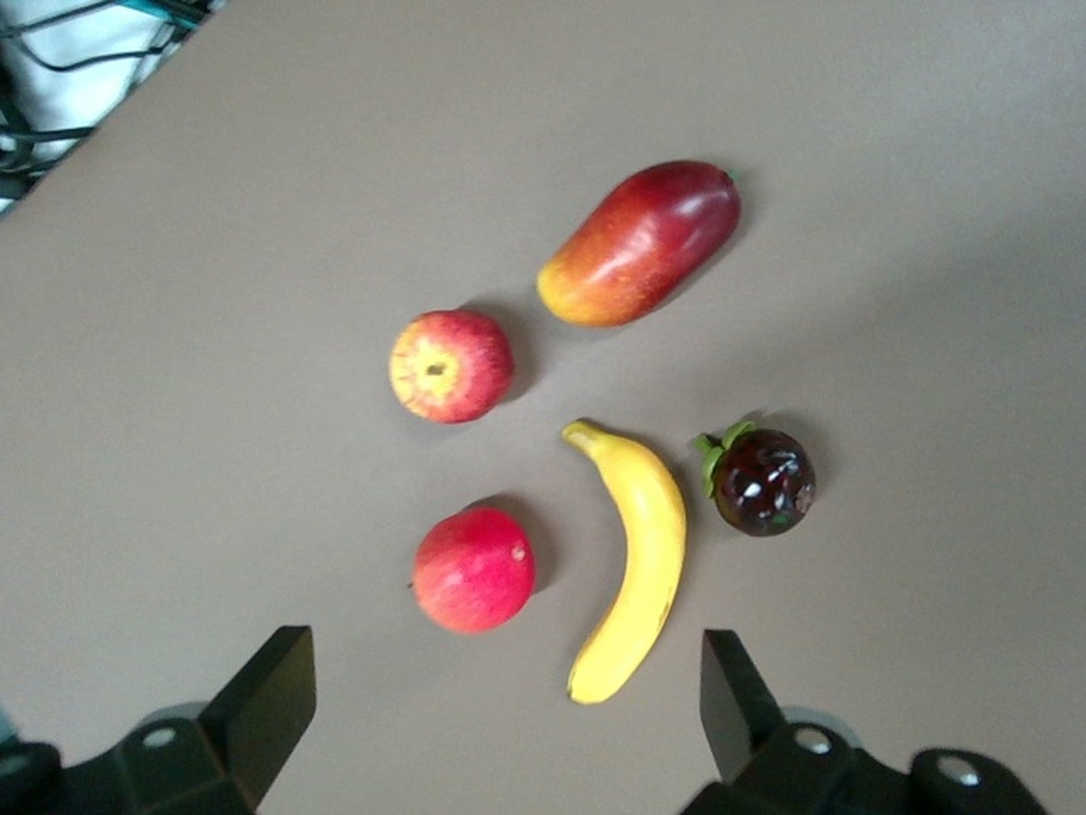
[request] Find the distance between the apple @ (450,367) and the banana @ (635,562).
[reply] 0.162 m.
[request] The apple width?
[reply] 0.073 m.
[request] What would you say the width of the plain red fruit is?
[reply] 0.079 m.
